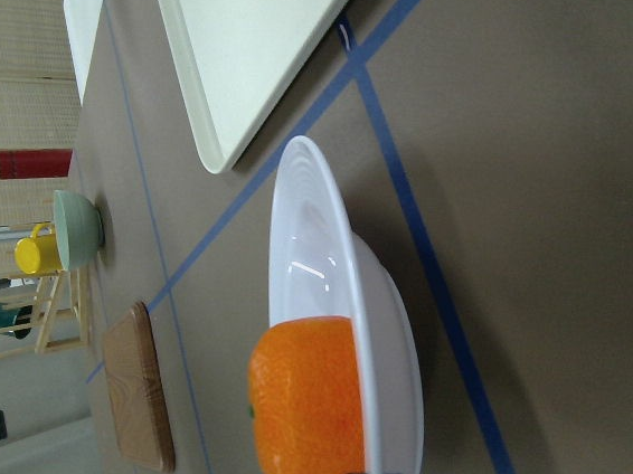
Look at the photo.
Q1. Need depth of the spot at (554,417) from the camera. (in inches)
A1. Maybe 7.4in.

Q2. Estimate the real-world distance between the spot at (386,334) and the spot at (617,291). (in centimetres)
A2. I'd say 7.5cm.

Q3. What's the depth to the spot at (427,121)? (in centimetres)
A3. I'd say 22.3cm.

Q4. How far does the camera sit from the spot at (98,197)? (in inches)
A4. Somewhere near 33.4in.

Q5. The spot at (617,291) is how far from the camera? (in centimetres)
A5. I'd say 16.3cm.

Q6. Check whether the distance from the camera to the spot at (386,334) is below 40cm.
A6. yes

